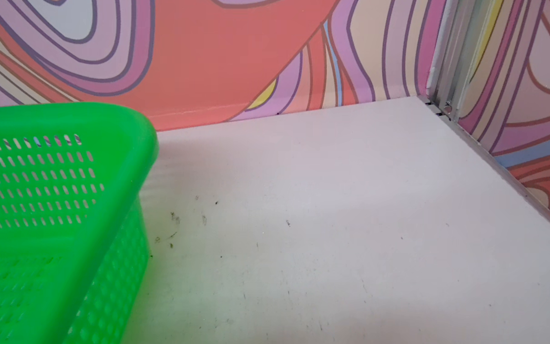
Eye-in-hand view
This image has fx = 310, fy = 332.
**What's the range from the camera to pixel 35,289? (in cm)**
22.0 cm

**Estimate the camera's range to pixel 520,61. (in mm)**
320 mm

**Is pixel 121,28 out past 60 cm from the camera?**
no

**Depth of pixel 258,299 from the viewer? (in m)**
0.194 m

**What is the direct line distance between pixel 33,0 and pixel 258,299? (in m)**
0.380 m

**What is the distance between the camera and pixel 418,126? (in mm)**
348 mm

